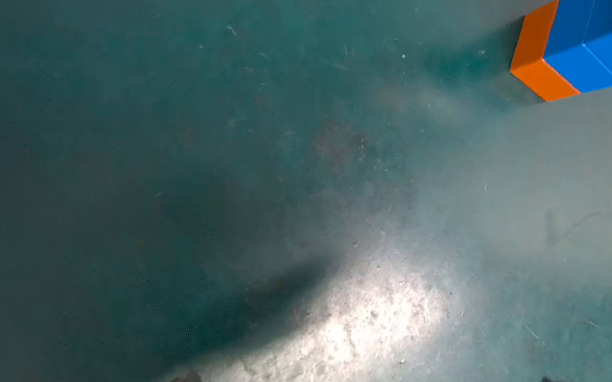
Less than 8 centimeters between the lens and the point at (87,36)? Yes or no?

no

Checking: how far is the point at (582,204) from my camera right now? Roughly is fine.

17 centimeters

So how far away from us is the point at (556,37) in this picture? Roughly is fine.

14 centimeters

